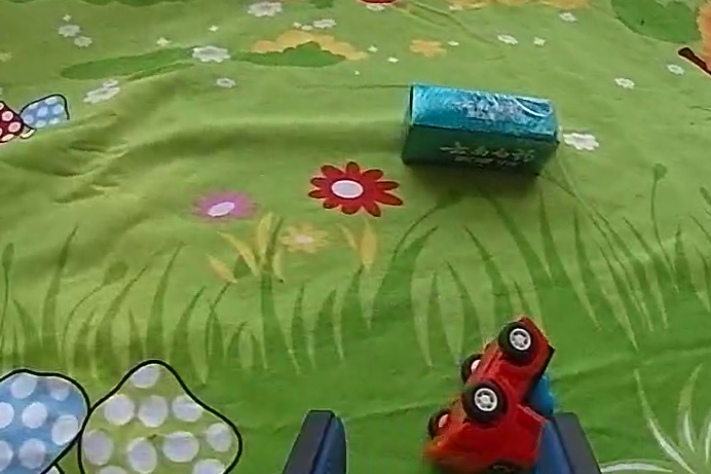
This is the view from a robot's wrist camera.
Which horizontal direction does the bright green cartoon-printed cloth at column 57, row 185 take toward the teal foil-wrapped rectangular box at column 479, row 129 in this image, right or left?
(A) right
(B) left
(A)
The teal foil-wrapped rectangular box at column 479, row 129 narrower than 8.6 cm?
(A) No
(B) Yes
(B)
